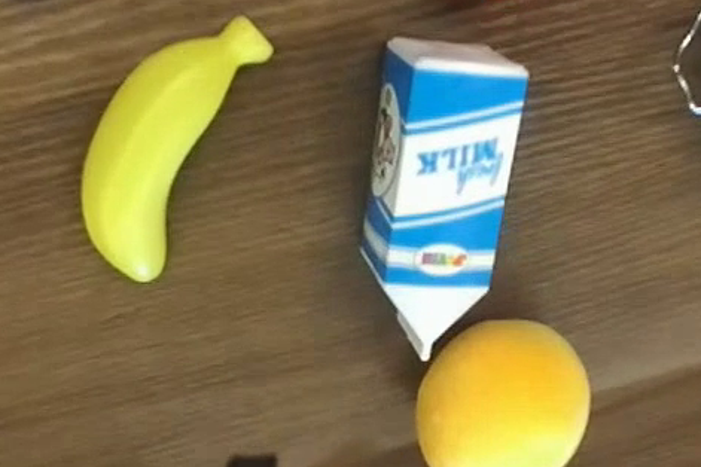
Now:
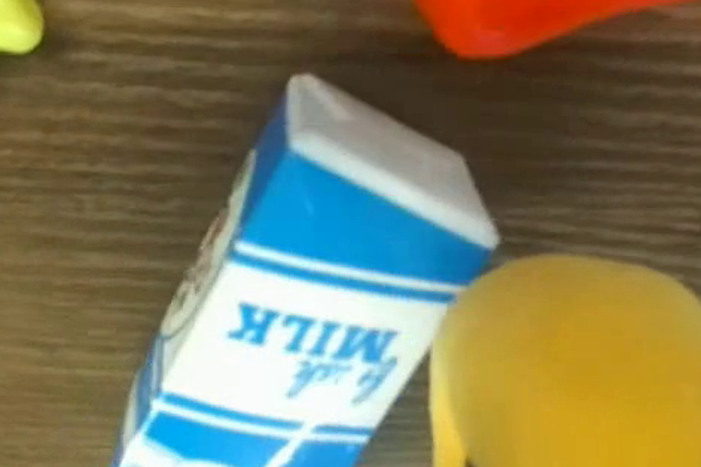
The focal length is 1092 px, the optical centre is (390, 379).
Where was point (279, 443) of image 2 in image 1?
[462, 221]
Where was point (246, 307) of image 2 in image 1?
[421, 155]
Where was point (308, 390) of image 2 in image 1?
[466, 186]
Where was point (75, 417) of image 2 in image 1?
[309, 268]
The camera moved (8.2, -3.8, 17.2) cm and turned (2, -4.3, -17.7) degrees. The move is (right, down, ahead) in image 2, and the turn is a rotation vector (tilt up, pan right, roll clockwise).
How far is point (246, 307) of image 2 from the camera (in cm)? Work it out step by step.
Match in image 1: (421, 155)
Lens distortion: small
With the camera's turn undone = (421, 155) rotated by (-2, 4.3, 17.7) degrees = (563, 225)
Parallax in x = 563 - 246 = 317 px
Pixels from centre = 563 - 390 = 173 px
Depth = (focal length × move right - pixels from centre × move ahead) / parallax = (1092 × 8.2 - 173 × 17.2) / 317 = (8954.4 - 2975.6) / 317 = 5978.8 / 317 = 18.9 cm
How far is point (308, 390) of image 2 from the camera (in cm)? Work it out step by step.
Match in image 1: (466, 186)
Lens distortion: small
With the camera's turn undone = (466, 186) rotated by (-2, 4.3, 17.7) degrees = (597, 268)
Parallax in x = 597 - 308 = 289 px
Pixels from centre = 597 - 390 = 207 px
Depth = (focal length × move right - pixels from centre × move ahead) / parallax = (1092 × 8.2 - 207 × 17.2) / 289 = (8954.4 - 3560.4) / 289 = 5394 / 289 = 18.7 cm
